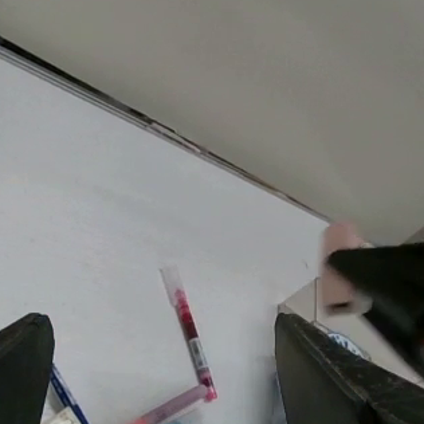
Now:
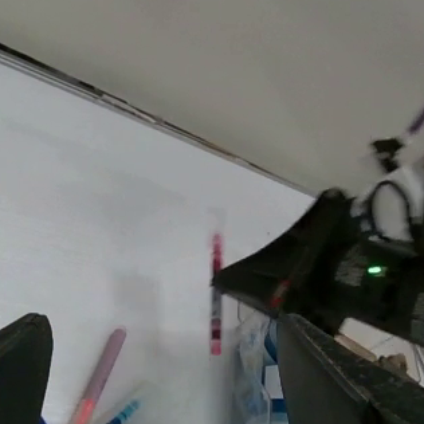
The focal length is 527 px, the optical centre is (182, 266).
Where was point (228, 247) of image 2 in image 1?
[270, 275]
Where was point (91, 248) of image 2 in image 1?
[138, 267]
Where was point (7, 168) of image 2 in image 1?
[62, 185]
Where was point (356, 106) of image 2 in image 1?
[397, 147]
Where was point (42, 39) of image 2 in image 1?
[99, 68]
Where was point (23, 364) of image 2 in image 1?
on the gripper
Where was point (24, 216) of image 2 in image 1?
[77, 232]
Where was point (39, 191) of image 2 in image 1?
[91, 209]
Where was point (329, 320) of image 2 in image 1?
moved
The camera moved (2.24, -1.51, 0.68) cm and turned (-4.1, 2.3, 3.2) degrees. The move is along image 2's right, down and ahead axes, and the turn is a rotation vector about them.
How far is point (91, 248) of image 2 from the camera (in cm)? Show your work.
Match in image 1: (138, 267)
Lens distortion: small
Without the rotation = (138, 267) rotated by (4.1, -2.3, -3.2) degrees = (116, 232)
Parallax in x = 116 - 91 = 25 px
Pixels from centre = 116 - 182 = -66 px
Depth = (focal length × move right - pixels from centre × move ahead) / parallax = (527 × 2.24 - (-66) × 0.68) / 25 = (1180.48 - (-44.88)) / 25 = 1225.36 / 25 = 49.0 cm
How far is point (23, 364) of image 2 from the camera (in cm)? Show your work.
Match in image 1: it moves with the camera, so can't triangulate
Depth ≈ 12.2 cm
